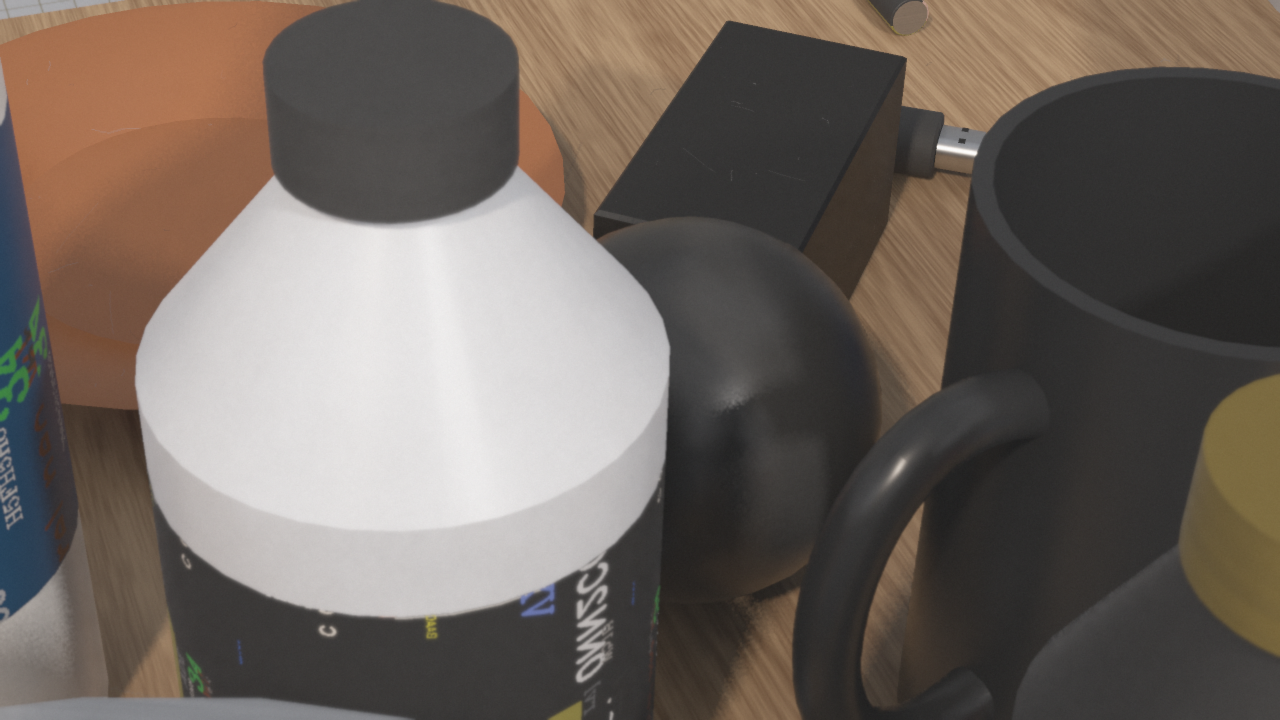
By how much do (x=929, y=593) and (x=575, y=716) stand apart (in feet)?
0.254

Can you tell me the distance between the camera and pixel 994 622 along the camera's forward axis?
0.328 metres

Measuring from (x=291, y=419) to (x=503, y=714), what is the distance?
50 mm

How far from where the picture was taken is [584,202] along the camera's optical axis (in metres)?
0.490

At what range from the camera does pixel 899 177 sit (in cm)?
50.1

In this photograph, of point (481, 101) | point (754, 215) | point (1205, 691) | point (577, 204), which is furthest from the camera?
point (577, 204)

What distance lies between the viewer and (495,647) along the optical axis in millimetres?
274

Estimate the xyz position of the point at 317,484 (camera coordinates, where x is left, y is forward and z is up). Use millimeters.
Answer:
(38, 259, -15)

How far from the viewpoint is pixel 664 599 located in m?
0.373

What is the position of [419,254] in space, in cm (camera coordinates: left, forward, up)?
(2.6, 25.9, 1.2)

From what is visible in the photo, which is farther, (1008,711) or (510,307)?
(1008,711)

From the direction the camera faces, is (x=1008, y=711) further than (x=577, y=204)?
No

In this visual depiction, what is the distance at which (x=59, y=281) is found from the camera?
1.490 feet

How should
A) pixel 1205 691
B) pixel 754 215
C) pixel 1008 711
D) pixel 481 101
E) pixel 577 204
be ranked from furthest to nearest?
pixel 577 204 → pixel 754 215 → pixel 1008 711 → pixel 481 101 → pixel 1205 691

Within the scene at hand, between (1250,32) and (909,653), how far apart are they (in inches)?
10.27

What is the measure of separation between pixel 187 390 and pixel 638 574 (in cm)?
6.4

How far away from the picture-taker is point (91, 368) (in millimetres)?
419

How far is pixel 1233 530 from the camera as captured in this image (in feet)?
0.681

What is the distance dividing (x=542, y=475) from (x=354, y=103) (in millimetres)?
50

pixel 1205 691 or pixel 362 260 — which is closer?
pixel 1205 691

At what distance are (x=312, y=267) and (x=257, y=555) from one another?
0.118 feet

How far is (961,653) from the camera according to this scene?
13.35 inches

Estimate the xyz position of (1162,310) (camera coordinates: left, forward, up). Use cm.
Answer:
(-8.6, 36.2, 0.8)
